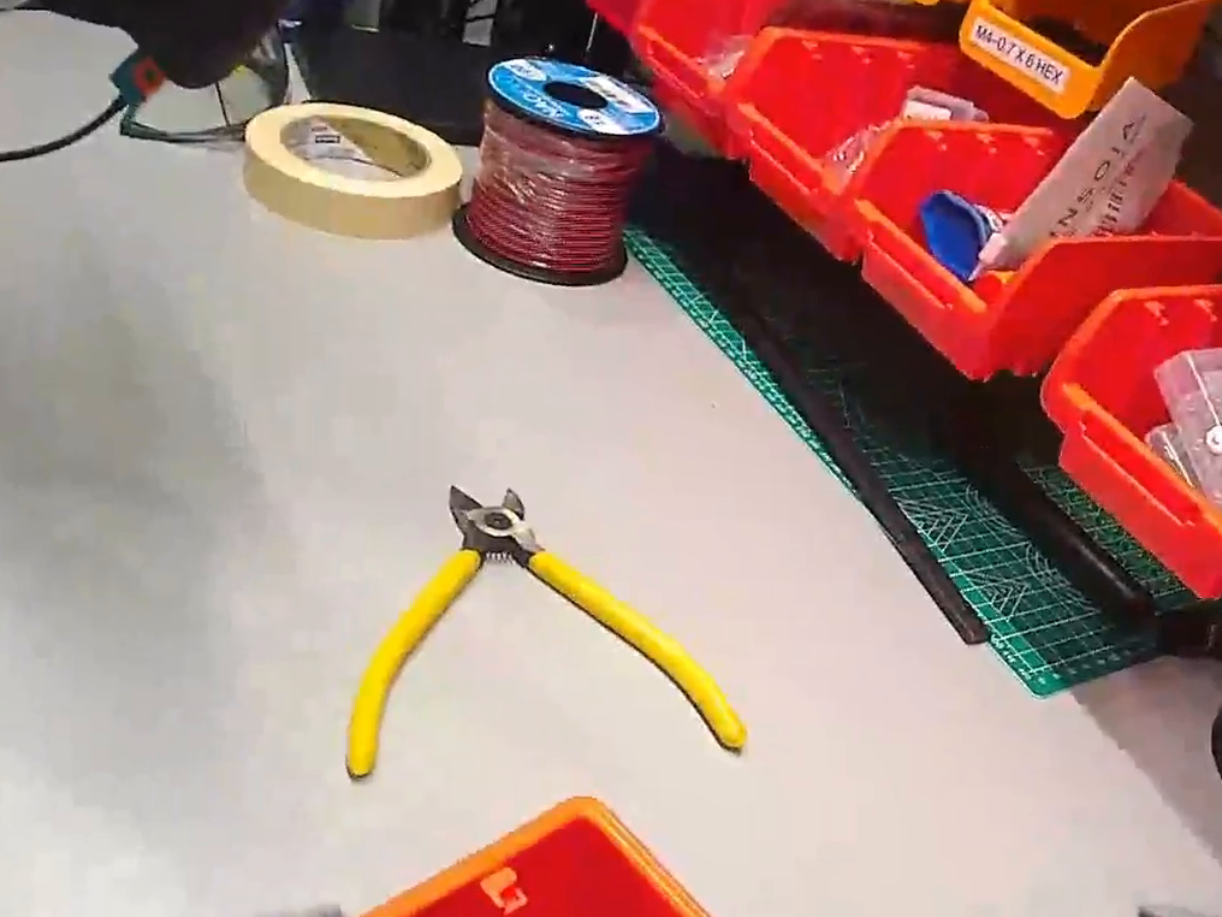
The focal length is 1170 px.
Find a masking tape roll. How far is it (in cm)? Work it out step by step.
Pixel: (331, 167)
Endpoints: (245, 153), (461, 189)
Apparent span = √((461 − 245)² + (189 − 153)²) = 219 px
True span ≈ 11.1 cm
Distance = focal length × true span ÷ apparent span = 1170 × 11.1 ÷ 219 = 59.3 cm
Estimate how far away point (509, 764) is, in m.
0.373
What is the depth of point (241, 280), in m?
0.534
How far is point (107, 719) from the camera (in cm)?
33.8
